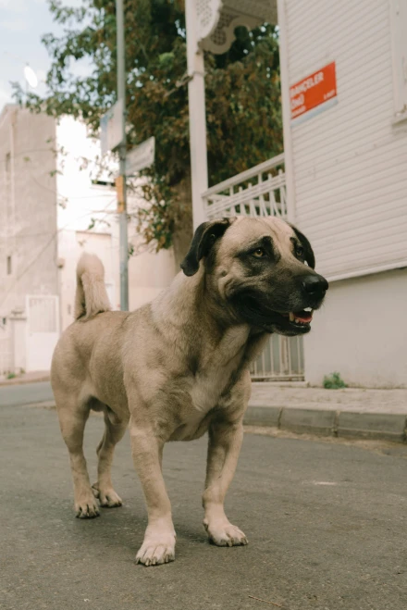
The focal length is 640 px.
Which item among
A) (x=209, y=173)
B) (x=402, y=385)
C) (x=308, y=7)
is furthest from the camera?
(x=209, y=173)

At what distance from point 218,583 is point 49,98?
14.5 metres

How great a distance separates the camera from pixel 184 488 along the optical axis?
4033mm

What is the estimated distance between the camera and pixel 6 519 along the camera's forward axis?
131 inches

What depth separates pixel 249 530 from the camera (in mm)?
2971

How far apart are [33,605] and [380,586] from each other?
1.18 meters

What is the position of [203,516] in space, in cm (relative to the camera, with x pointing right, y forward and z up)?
(0, 318, -106)

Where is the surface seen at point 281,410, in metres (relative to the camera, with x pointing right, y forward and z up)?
(0.83, 6.78, -1.12)

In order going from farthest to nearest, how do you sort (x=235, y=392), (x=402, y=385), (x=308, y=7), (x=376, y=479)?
(x=308, y=7)
(x=402, y=385)
(x=376, y=479)
(x=235, y=392)

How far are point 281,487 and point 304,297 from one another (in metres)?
1.82

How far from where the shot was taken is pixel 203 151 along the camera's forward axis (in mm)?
11059

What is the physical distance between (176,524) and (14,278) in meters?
21.5

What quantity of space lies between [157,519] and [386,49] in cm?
701

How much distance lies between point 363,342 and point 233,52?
8.44 m

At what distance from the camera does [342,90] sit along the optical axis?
8.51 metres

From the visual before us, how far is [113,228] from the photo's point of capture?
22278mm

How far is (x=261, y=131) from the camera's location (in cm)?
1403

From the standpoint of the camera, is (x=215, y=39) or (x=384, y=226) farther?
(x=215, y=39)

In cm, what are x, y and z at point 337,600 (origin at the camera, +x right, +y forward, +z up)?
(43, 205, -96)

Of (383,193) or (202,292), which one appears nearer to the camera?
(202,292)

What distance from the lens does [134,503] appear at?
3.70 m

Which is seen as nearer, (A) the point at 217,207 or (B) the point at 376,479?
(B) the point at 376,479

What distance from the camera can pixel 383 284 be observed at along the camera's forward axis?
309 inches
